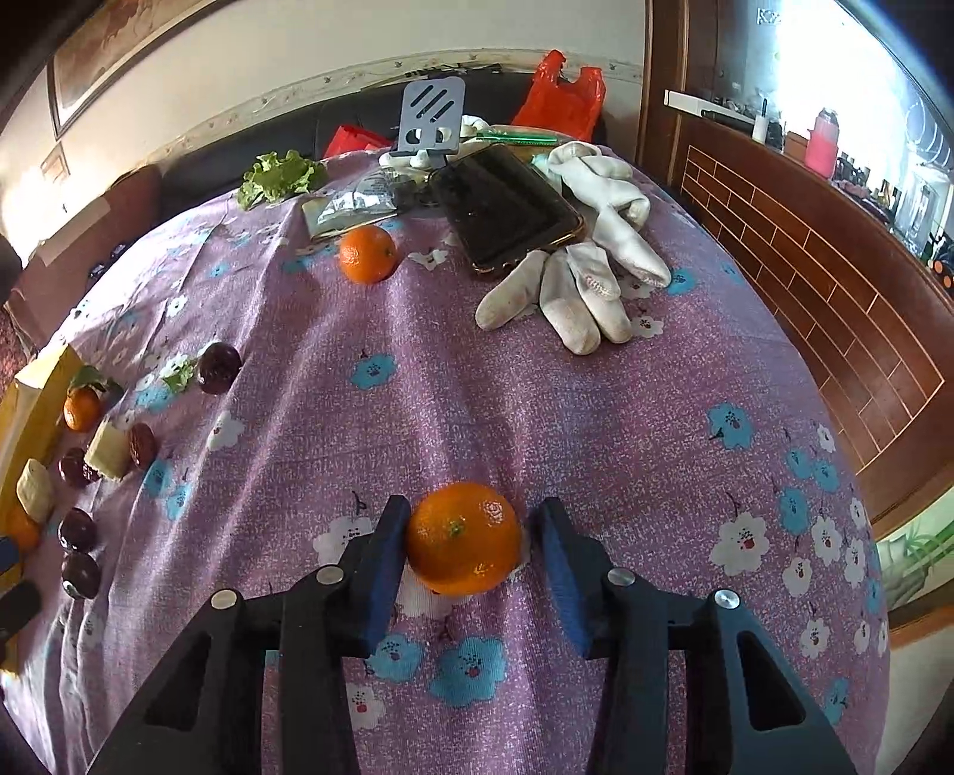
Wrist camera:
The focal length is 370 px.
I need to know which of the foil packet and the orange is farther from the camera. The foil packet.
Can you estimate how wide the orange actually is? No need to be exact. 4cm.
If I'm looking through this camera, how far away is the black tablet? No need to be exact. 22cm.
